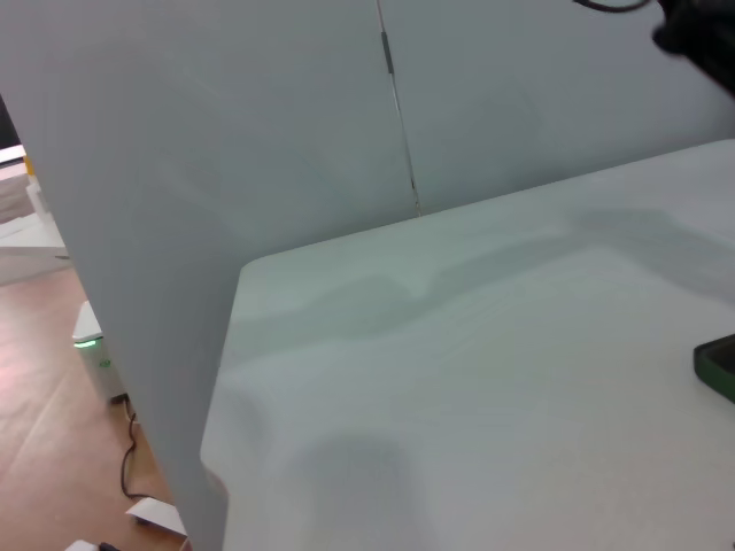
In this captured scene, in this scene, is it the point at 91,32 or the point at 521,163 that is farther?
the point at 521,163

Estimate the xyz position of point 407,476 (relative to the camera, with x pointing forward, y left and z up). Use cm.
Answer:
(37.4, -1.7, -10.7)

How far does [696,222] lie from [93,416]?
1.776 meters

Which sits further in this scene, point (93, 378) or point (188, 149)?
point (93, 378)

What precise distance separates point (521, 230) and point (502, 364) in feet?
0.808

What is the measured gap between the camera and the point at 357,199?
2.485 feet

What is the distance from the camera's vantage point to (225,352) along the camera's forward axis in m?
0.548

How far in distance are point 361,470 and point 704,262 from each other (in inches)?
12.89

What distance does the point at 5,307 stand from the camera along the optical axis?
115.53 inches

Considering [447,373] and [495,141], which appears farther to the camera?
[495,141]

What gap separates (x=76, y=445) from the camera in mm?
1832

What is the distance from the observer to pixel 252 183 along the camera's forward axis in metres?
0.726

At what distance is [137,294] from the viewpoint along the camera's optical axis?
2.454 feet

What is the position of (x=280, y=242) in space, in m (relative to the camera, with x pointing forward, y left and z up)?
(0.758, 0.103, 0.038)

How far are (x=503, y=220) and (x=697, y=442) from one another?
0.381 m

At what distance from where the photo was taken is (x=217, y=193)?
0.723 m

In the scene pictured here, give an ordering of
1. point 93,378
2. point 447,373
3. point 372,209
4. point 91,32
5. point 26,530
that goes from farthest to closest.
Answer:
point 93,378
point 26,530
point 372,209
point 91,32
point 447,373

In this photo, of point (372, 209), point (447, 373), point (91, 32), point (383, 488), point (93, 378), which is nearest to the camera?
point (383, 488)

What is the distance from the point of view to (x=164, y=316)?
2.509ft

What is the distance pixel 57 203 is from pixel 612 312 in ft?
1.738

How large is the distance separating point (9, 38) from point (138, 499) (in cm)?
120.9

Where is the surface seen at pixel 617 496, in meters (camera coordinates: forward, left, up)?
(0.333, -0.115, -0.104)

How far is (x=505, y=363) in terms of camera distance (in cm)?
46.1
